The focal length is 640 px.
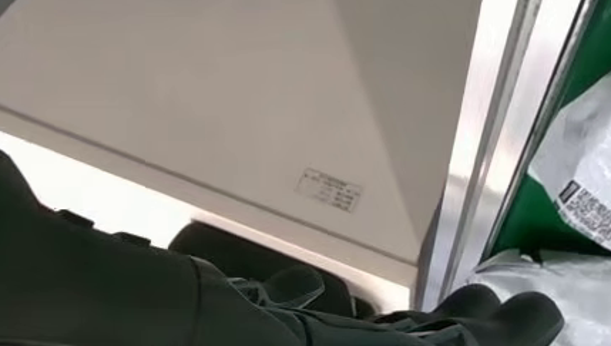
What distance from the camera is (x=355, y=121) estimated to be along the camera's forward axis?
2.276ft

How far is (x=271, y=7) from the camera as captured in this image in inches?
30.53

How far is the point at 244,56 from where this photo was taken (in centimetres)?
74.9

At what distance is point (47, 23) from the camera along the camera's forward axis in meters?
0.797

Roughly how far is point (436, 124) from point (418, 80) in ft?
0.201

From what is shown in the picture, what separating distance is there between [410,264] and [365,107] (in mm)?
185

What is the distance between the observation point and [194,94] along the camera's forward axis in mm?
733

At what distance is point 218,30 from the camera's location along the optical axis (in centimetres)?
76.9

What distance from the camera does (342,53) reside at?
2.407 ft

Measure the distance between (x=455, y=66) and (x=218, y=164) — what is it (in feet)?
0.944

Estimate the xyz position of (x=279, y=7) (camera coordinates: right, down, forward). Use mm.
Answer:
(-29, -203, 774)

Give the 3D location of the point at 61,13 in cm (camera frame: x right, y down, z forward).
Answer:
(-29.3, -19.6, 80.2)

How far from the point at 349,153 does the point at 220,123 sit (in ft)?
0.489

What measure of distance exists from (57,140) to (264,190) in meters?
0.234

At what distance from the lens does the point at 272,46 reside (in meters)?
0.751

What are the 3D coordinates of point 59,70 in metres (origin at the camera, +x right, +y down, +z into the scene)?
(-0.280, -0.120, 0.764)

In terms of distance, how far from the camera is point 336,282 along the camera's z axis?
670 mm

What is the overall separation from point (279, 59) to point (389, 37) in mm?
131
